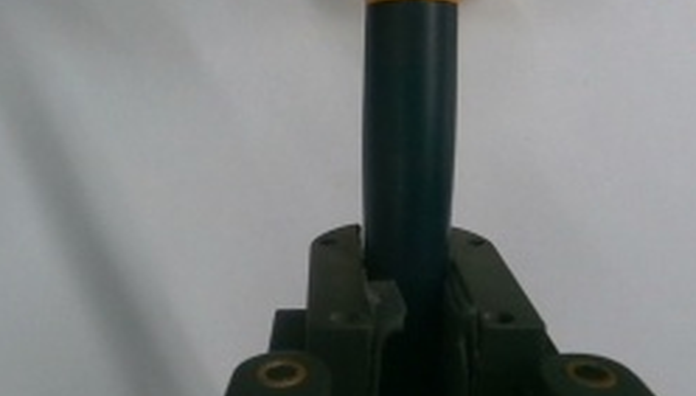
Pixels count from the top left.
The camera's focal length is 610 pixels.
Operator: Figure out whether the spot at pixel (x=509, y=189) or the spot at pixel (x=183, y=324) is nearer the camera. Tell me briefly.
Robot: the spot at pixel (x=183, y=324)
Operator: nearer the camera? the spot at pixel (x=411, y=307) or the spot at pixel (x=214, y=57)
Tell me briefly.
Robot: Looks like the spot at pixel (x=411, y=307).
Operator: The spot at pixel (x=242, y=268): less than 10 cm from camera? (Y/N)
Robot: N.
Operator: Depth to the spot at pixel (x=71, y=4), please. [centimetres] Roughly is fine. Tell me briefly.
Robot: Depth: 23 cm.
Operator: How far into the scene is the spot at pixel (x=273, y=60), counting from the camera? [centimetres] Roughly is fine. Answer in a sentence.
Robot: Its depth is about 24 cm.
